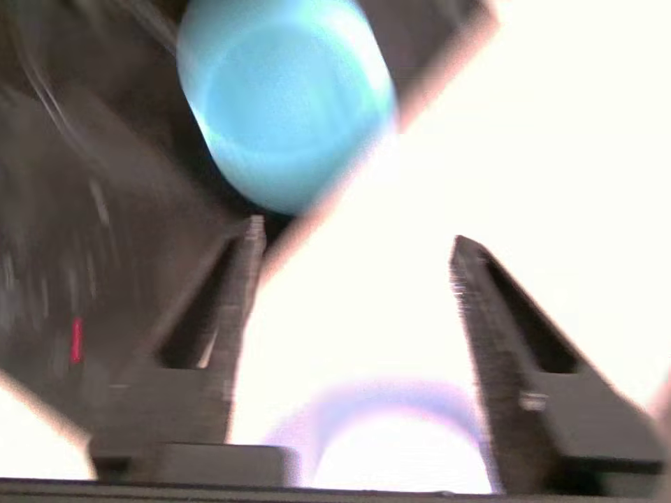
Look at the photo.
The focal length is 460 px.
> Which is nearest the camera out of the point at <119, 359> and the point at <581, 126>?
The point at <119, 359>, it seems.
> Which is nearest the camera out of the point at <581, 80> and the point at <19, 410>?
The point at <19, 410>, it seems.
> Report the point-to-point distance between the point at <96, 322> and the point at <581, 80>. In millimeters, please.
Just about 429 mm.
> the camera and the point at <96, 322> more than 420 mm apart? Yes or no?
No.
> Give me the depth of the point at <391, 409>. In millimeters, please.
Roughly 332 mm from the viewpoint.
